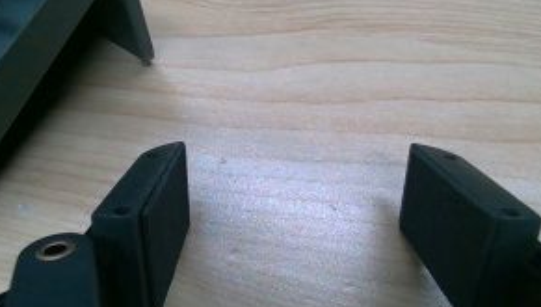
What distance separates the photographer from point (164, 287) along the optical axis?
0.238 feet

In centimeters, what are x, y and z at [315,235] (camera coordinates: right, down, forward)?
(1.2, 2.1, 10.5)

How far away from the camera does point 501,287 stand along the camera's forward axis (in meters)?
0.067

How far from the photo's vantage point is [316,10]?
0.146 metres

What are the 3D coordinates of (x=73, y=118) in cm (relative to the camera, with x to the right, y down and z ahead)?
(-6.0, -1.1, 12.1)

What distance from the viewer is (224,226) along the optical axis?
0.106 m

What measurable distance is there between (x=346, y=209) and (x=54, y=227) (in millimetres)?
77

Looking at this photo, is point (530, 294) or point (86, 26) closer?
point (530, 294)

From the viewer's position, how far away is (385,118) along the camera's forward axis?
12.4 cm

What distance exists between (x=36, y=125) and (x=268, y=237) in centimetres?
7.8

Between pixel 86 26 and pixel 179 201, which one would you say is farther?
pixel 86 26

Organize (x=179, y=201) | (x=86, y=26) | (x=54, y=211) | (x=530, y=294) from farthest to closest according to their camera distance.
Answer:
(x=86, y=26), (x=54, y=211), (x=179, y=201), (x=530, y=294)

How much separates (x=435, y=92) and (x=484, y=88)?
0.016m

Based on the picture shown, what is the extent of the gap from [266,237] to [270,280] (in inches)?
0.43

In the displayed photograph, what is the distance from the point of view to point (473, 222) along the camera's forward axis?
7.0 cm

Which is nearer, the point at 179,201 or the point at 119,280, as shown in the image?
the point at 119,280

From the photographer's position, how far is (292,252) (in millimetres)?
103

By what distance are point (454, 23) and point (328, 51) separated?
48mm

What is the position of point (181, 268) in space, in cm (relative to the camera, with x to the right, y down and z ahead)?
(-2.2, 2.9, 10.0)

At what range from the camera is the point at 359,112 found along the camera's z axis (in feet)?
0.408

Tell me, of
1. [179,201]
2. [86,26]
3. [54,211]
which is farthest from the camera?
[86,26]

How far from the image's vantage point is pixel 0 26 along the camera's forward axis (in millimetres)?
91

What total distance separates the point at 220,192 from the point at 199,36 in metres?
0.060
